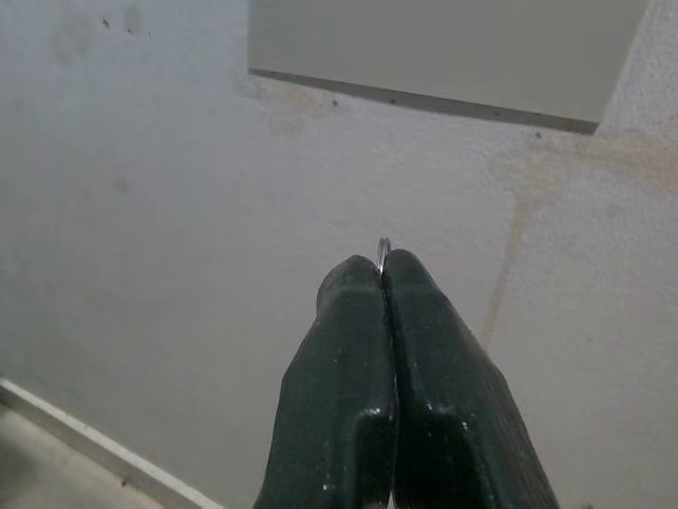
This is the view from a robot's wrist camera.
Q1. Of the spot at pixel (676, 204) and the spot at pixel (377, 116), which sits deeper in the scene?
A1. The spot at pixel (377, 116)

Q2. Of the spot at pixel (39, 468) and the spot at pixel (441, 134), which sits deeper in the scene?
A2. The spot at pixel (39, 468)

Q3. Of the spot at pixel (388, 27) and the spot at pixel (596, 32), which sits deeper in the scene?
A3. The spot at pixel (388, 27)

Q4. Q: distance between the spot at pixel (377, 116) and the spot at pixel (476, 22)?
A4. 0.10m

